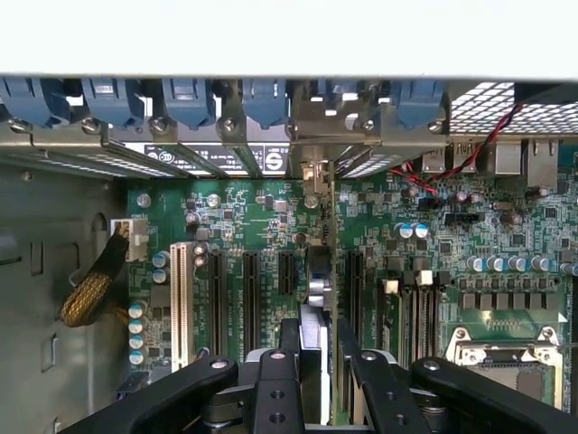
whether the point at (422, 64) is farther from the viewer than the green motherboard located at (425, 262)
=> No.
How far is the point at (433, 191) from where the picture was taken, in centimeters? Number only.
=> 20.5
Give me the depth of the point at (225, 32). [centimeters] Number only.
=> 6.2
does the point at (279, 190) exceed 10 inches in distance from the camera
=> No.
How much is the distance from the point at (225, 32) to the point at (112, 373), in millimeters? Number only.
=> 208
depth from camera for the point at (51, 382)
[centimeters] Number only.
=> 15.5
